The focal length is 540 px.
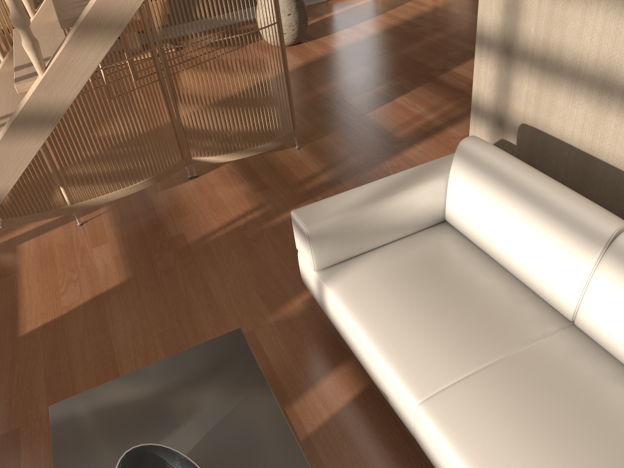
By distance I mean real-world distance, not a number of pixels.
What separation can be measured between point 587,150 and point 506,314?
0.78 meters

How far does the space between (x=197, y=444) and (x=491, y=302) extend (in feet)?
3.52

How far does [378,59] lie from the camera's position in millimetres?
4958

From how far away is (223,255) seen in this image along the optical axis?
9.50 ft

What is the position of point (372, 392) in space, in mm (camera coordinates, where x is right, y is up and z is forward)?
(236, -617, 2100)

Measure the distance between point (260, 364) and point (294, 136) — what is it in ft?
6.08

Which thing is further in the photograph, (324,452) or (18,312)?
(18,312)

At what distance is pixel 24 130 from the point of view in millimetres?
1856

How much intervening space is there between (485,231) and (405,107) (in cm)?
227

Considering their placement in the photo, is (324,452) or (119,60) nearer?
(324,452)

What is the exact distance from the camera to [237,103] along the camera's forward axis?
4502 mm

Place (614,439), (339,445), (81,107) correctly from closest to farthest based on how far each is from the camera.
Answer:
(614,439)
(339,445)
(81,107)

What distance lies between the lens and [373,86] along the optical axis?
4.48 metres

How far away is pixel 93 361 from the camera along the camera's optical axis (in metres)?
2.40

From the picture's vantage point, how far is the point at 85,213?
3391mm

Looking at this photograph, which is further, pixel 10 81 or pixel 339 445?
pixel 10 81

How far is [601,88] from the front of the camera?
195 cm

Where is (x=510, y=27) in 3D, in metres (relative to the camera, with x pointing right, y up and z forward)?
(0.83, 0.86, 2.25)

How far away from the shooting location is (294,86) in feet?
15.3

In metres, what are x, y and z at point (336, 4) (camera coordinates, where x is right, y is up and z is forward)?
(0.30, 2.80, 6.60)

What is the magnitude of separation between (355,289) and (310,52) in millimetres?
3858

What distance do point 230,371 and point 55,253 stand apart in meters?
1.72

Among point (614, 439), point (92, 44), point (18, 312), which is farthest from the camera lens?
point (18, 312)
